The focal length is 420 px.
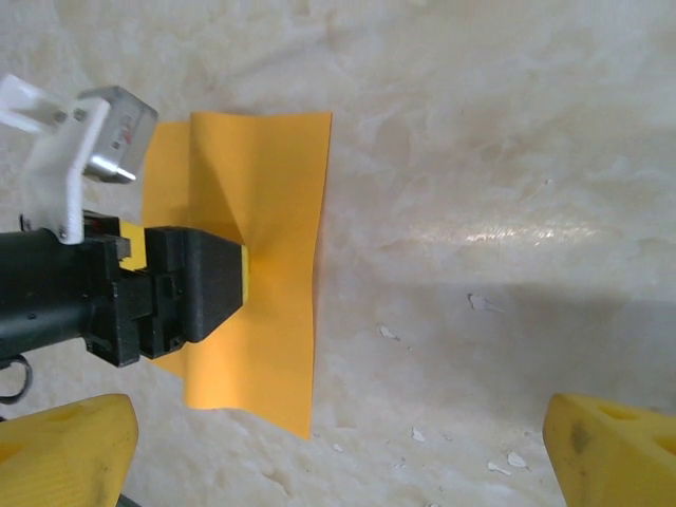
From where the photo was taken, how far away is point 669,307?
15.1cm

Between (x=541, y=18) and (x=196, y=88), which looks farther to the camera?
(x=196, y=88)

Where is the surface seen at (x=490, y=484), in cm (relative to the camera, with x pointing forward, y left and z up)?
(19.4, -7.2, -10.7)

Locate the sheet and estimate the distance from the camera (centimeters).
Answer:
(269,179), 25.6 centimeters

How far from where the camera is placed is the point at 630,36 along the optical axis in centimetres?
15.1

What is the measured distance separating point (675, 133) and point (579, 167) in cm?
3.1

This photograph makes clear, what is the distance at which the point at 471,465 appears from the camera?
0.198 metres

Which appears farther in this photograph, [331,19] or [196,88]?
[196,88]

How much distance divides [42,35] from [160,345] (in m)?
0.403

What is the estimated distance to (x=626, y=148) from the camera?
6.07 inches

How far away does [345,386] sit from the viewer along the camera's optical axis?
0.237 metres

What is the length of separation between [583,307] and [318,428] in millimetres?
162

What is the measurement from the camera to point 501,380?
7.38 inches

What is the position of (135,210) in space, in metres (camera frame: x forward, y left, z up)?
(0.343, 0.168, 0.039)

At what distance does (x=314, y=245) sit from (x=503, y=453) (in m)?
0.142

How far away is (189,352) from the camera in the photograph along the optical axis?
11.19 inches

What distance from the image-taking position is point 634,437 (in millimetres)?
69

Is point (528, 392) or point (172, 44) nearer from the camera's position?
point (528, 392)
